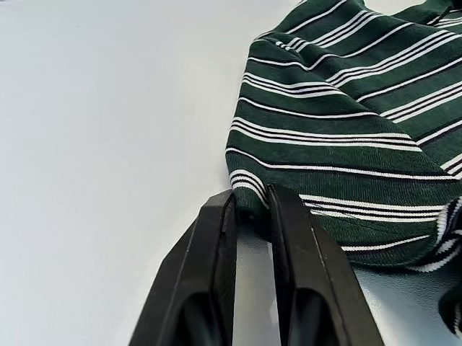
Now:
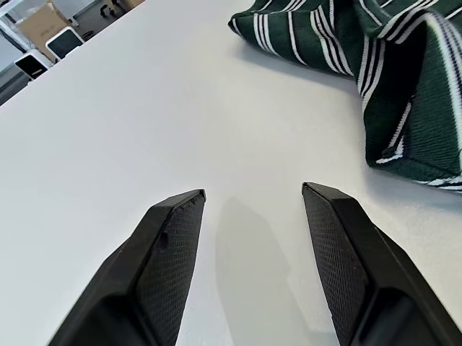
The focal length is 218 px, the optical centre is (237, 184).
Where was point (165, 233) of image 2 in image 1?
on the gripper
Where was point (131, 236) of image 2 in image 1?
on the gripper
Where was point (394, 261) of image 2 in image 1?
on the gripper
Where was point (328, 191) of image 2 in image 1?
on the gripper
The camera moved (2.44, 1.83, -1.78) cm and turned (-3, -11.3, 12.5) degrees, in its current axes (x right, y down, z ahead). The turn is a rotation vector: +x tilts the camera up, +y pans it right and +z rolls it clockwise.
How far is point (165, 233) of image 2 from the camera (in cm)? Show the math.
In image 1: it moves with the camera, so can't triangulate
Depth ≈ 6.4 cm
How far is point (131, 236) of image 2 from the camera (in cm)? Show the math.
In image 1: it moves with the camera, so can't triangulate
Depth ≈ 6.2 cm
